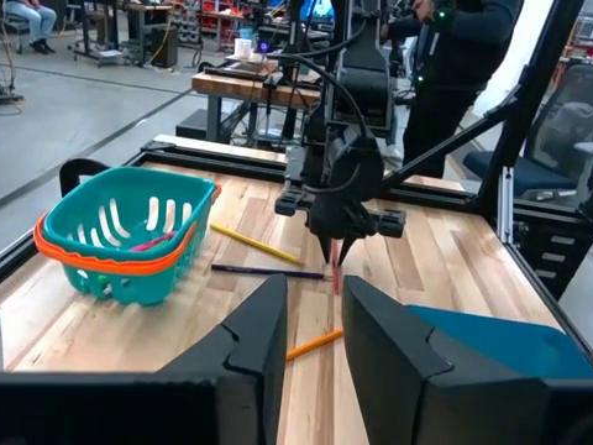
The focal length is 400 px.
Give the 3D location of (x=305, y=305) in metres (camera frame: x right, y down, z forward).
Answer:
(0.011, 0.106, 0.511)

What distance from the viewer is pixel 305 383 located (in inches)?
15.88

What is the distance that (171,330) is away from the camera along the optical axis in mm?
440

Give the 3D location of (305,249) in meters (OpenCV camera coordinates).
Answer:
(0.014, 0.042, 0.633)

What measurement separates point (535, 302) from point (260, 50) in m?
2.02

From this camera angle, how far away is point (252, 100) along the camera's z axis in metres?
1.82

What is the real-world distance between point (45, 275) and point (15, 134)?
343.2 cm

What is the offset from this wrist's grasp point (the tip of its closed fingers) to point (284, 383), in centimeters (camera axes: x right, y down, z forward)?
(-1.9, 14.2, 29.0)

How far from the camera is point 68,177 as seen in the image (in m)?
0.70

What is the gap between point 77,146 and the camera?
312.8 cm

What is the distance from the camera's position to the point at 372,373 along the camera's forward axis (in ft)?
0.26

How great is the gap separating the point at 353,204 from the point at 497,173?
449 mm

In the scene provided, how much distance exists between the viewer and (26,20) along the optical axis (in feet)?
16.07

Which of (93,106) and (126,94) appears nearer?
(93,106)

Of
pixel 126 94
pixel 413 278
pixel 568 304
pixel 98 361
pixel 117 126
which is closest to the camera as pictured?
pixel 98 361

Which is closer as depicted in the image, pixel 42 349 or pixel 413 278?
pixel 42 349

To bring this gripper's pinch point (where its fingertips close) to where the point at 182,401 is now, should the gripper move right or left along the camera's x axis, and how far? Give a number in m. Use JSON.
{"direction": "left", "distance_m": 0.017}

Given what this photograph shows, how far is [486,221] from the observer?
0.82 m

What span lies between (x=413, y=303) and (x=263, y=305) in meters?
0.50

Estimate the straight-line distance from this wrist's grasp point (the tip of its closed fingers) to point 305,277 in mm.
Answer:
460

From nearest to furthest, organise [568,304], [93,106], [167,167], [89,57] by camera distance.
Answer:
1. [167,167]
2. [568,304]
3. [93,106]
4. [89,57]

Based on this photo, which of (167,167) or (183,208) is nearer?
(183,208)

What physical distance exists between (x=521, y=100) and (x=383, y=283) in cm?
44.0

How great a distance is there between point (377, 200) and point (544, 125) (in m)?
2.47

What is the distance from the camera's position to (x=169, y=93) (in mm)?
4965

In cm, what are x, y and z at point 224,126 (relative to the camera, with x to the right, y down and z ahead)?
(-38.3, -50.5, 210.5)

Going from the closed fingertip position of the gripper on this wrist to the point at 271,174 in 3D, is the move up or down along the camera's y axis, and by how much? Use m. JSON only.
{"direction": "up", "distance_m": 0.120}
